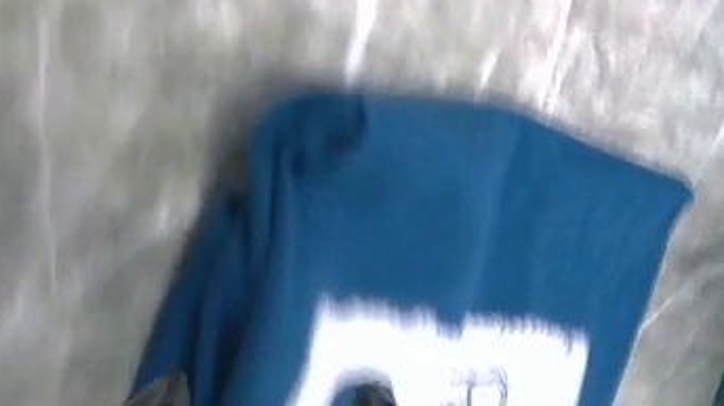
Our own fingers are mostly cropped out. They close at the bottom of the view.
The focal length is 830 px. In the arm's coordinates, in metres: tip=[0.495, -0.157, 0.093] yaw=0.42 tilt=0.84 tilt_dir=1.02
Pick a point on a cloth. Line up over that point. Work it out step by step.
Cloth: pixel (453, 253)
Going straight down, the gripper lands at: (76, 278)
Gap right in the picture ≈ 0.109 m
Gap up in the picture ≈ -0.015 m (as if seen from straight overhead; perspective puts the point's pixel above the landing spot)
Picture right, in the arm's axes = (cos(yaw), sin(yaw)) = (cos(0.42), sin(0.42)) = (0.913, 0.408)
Picture up, in the arm's axes = (-sin(yaw), cos(yaw)) = (-0.408, 0.913)
Move = gap right × picture right + gap up × picture up = 0.109 × (0.913, 0.408) + (-0.015) × (-0.408, 0.913) = (0.106, 0.031) m
New position = tip + move = (0.495, -0.157) + (0.106, 0.031) = (0.601, -0.126) m
Length of the move = √(0.106² + 0.031²) = 0.110 m
Lined up before moving (within 0.02 m)? 0.110 ≥ 0.02, so no
